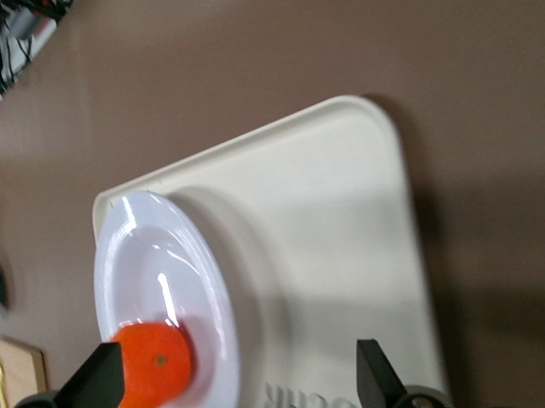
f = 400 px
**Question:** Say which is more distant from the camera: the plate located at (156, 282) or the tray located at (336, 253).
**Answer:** the plate

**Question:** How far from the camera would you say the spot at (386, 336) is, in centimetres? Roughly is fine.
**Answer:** 23 centimetres

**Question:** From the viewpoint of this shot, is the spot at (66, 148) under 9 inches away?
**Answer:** nope

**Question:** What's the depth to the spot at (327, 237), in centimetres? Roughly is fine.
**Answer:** 25 centimetres

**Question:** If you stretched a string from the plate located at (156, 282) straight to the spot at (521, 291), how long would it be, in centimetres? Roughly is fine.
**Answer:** 29 centimetres

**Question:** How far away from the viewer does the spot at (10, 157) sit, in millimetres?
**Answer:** 748 millimetres

